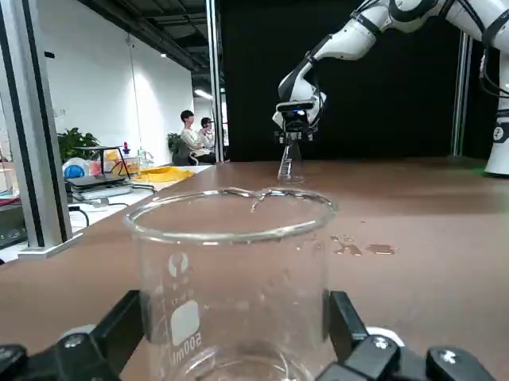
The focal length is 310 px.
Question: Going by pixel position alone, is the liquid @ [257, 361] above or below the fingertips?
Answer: below

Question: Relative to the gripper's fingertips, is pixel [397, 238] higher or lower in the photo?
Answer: higher

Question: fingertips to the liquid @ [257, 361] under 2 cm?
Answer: no

